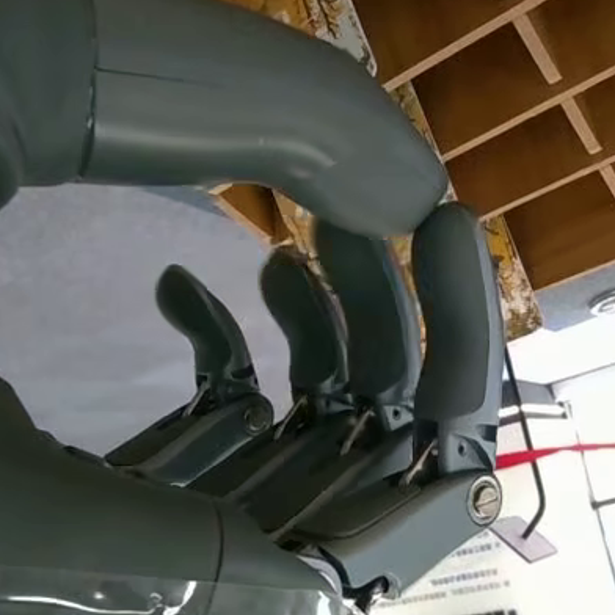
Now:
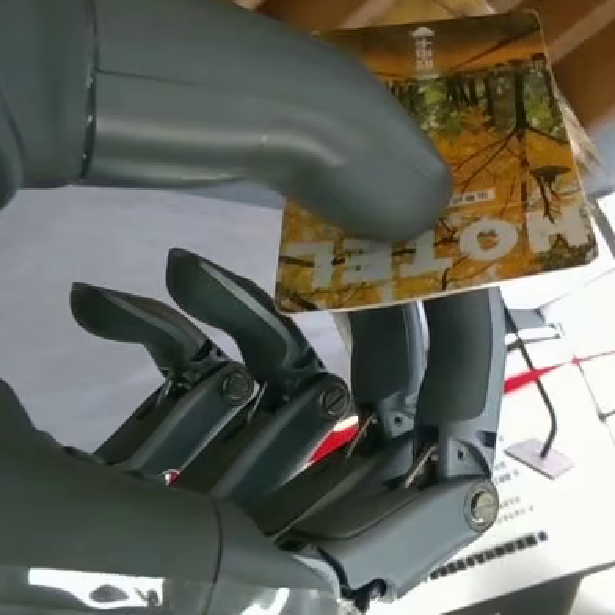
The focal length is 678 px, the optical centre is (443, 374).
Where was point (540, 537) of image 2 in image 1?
out of view
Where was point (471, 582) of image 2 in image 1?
out of view
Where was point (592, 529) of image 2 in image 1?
out of view
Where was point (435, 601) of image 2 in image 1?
out of view
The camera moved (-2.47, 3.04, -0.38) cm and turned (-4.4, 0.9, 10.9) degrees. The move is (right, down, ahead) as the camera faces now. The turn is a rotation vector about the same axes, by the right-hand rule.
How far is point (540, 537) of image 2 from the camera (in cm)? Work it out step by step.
In image 1: out of view, so can't triangulate
Estimated depth: about 484.2 cm
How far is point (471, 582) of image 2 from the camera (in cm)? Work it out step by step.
In image 1: out of view, so can't triangulate
Estimated depth: about 501.6 cm
